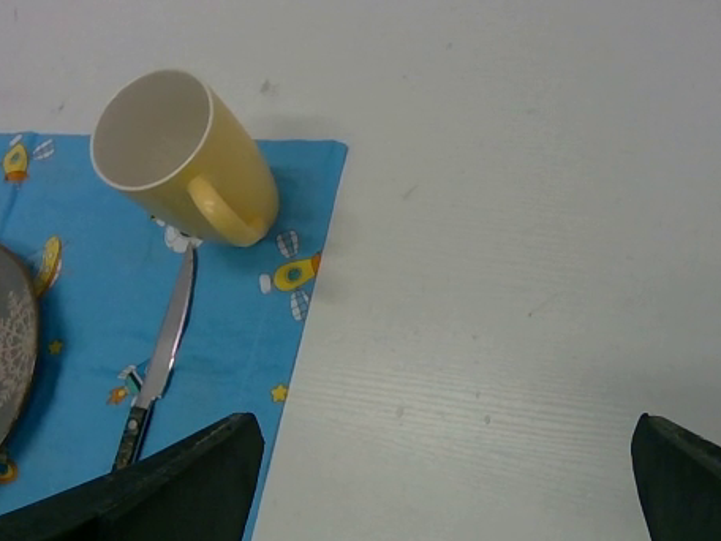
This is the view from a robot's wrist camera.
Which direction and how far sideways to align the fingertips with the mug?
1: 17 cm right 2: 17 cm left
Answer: 2
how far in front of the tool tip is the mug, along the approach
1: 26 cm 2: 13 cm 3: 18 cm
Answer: 1
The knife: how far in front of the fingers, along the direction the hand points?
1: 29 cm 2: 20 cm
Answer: 2
